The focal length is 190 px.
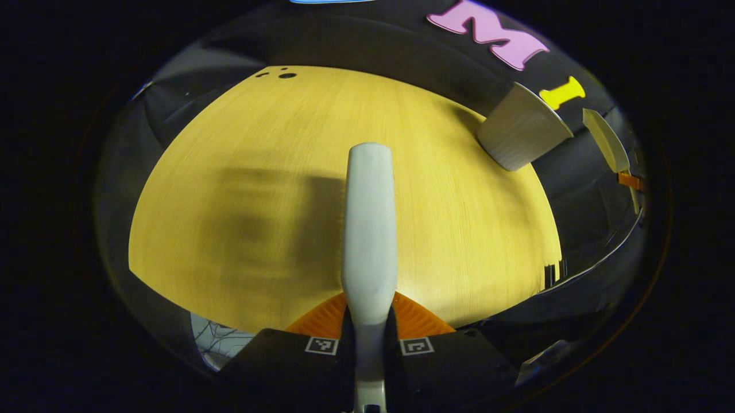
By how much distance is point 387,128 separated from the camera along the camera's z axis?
0.306 metres

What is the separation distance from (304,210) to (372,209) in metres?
0.116

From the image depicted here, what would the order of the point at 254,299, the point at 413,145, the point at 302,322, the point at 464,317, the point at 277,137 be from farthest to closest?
the point at 413,145, the point at 277,137, the point at 464,317, the point at 254,299, the point at 302,322

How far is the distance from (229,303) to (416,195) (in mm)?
287

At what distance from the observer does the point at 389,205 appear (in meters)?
0.118

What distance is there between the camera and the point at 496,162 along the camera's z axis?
38.3cm

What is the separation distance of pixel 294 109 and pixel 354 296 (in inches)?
13.39

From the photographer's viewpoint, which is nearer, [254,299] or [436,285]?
[254,299]

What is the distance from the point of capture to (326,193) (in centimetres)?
21.9

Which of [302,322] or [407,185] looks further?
[407,185]

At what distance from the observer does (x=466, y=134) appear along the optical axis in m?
0.399

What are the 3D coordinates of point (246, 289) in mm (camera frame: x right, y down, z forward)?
(-127, 95, 146)

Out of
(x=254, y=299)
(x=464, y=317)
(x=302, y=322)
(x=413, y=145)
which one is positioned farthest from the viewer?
(x=413, y=145)

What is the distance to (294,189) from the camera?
21.0 centimetres

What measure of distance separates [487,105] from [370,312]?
77.7cm

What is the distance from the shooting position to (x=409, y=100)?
0.392 meters

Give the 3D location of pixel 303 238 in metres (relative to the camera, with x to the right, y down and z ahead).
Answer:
(-0.069, 0.036, 0.188)

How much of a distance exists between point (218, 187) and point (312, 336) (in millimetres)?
224

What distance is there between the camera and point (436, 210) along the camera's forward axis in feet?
0.836

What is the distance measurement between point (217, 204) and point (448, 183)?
1.129ft

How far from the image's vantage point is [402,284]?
0.196m

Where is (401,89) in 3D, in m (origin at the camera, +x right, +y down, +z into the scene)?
(0.100, -0.395, 0.417)

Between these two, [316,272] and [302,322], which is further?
[316,272]
